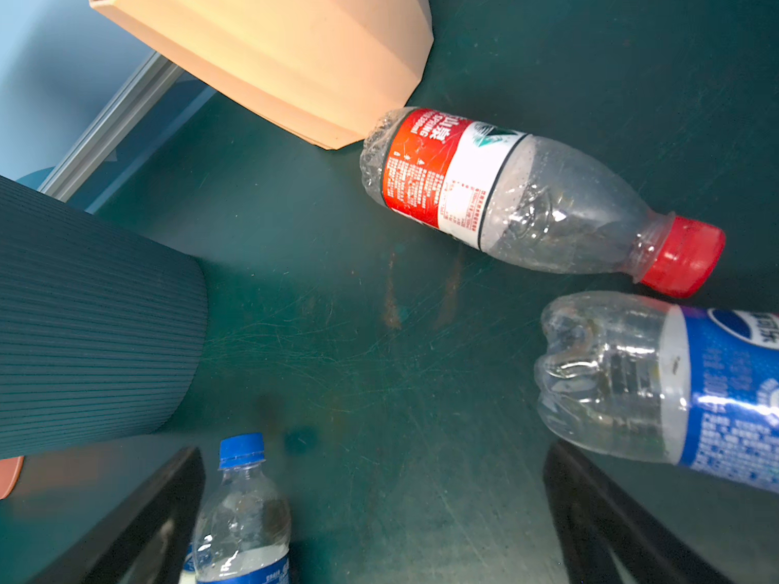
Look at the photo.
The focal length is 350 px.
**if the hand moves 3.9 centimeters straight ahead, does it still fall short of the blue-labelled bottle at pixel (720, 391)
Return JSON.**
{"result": false}

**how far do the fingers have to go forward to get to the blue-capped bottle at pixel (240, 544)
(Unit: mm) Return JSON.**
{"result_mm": 57}

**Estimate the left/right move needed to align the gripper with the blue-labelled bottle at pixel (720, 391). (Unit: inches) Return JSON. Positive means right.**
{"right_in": 4.5}

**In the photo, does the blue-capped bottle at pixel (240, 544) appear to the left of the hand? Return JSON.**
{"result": true}

